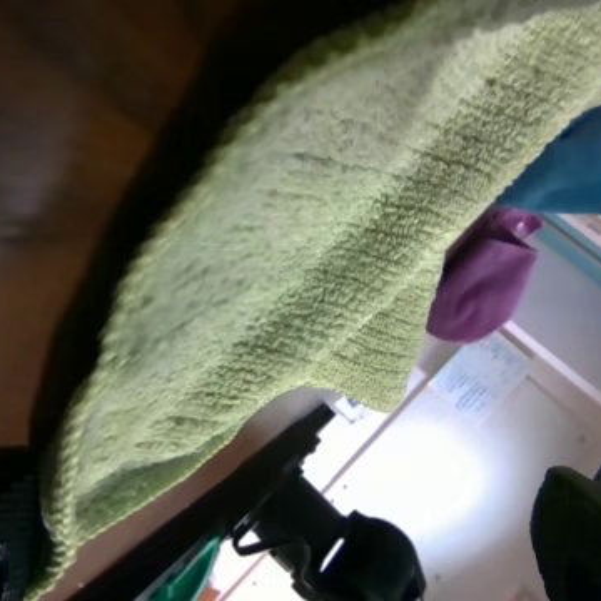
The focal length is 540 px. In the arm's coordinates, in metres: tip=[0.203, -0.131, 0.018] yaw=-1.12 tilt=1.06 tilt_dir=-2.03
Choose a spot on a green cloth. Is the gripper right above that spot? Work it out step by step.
Green cloth: at (274, 292)
Where the gripper would land: (153, 371)
Error right in the picture ≈ 0.030 m
Error up in the picture ≈ -0.011 m (measured in the arm's xy plane; from this camera angle, the point appears above the landing spot)
Picture right, in the arm's axes = (cos(yaw), sin(yaw)) = (cos(-1.12), sin(-1.12)) = (0.436, -0.900)
Picture up, in the arm's axes = (-sin(yaw), cos(yaw)) = (0.900, 0.436)
Move = error right × picture right + error up × picture up = 0.030 × (0.436, -0.900) + (-0.011) × (0.900, 0.436) = (0.003, -0.032) m
Target = tip + move = (0.203, -0.131) + (0.003, -0.032) = (0.206, -0.163) m
Length of the move = √(0.003² + (-0.032)²) = 0.032 m
Lined up (within 0.02 m)? 0.032 ≥ 0.02, so no
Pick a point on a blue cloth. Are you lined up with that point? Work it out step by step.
Blue cloth: at (583, 177)
Where the gripper would land: (153, 371)
Error right in the picture ≈ 0.333 m
Error up in the picture ≈ -0.256 m (measured in the arm's xy plane; from this camera angle, the point appears above the landing spot)
Picture right, in the arm's axes = (cos(yaw), sin(yaw)) = (cos(-1.12), sin(-1.12)) = (0.436, -0.900)
Picture up, in the arm's axes = (-sin(yaw), cos(yaw)) = (0.900, 0.436)
Move = error right × picture right + error up × picture up = 0.333 × (0.436, -0.900) + (-0.256) × (0.900, 0.436) = (-0.085, -0.411) m
Target = tip + move = (0.203, -0.131) + (-0.085, -0.411) = (0.118, -0.542) m
Length of the move = √((-0.085)² + (-0.411)²) = 0.420 m
Lined up (within 0.02 m)? 0.420 ≥ 0.02, so no
